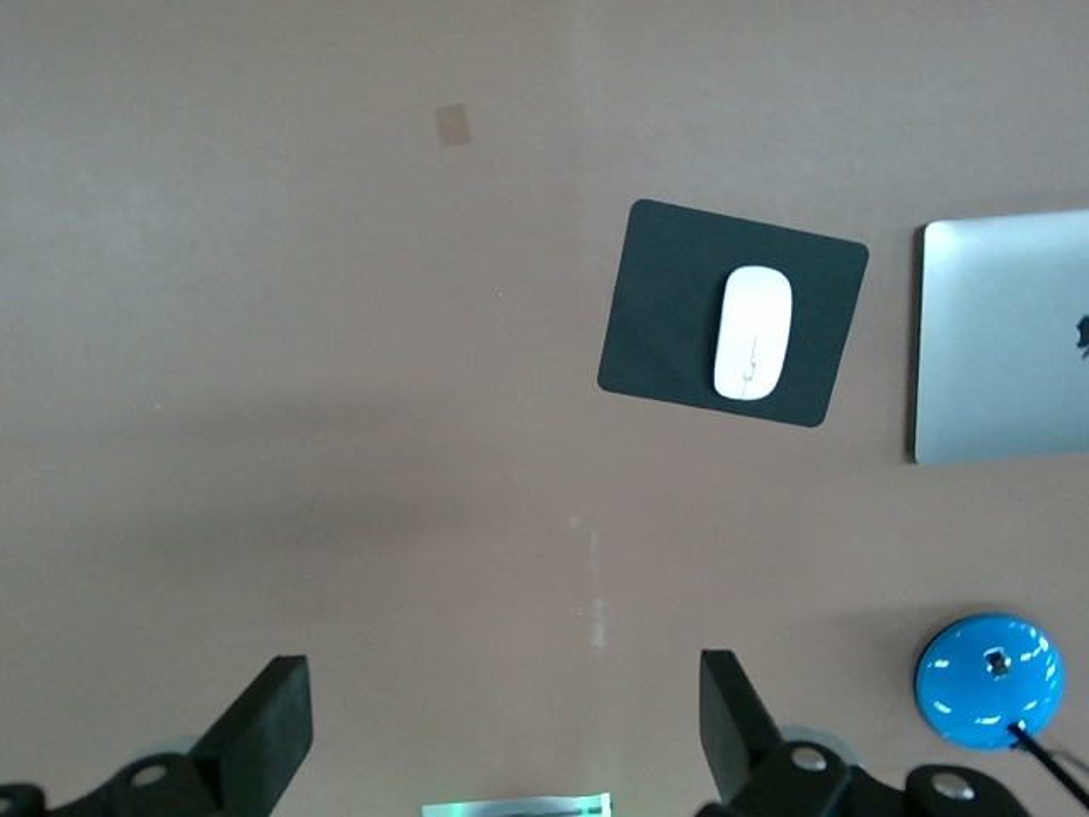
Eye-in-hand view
**the mouse, width
Use mm.**
approx. 61 millimeters

**how far away is the laptop from the camera in this shot
Use mm.**
approx. 574 millimeters

**How far is the lamp from where the picture was taken? Use mm.**
approx. 628 millimeters

**Camera distance of the mouse? Use mm.**
approx. 552 millimeters

**wondering how long the mouse is
Use mm.**
approx. 114 millimeters

**how far the laptop @ column 1003, row 368 from the mouse @ column 752, row 332
Use mm.**
approx. 231 millimeters

